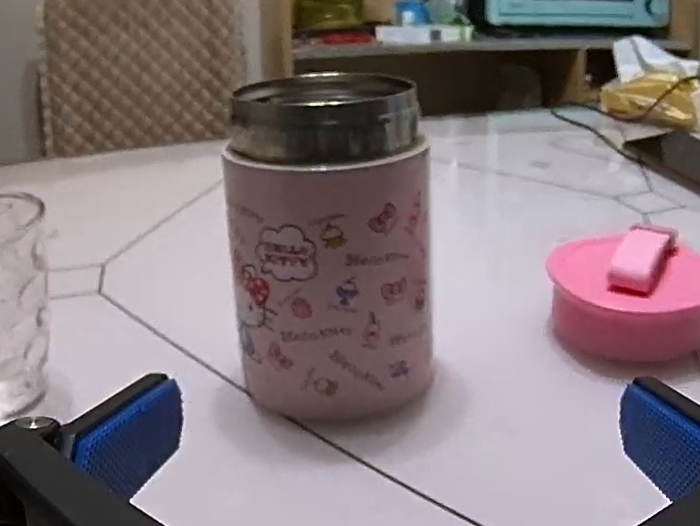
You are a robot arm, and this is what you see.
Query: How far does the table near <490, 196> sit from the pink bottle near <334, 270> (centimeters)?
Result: 31.3 cm or so.
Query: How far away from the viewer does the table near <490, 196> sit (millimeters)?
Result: It's 547 mm away.
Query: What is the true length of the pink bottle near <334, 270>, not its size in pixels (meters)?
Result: About 0.147 m, I think.
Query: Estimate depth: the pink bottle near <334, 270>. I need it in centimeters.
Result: 25.0 cm, roughly.
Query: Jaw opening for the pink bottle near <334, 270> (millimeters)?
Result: I'd say 78 mm.
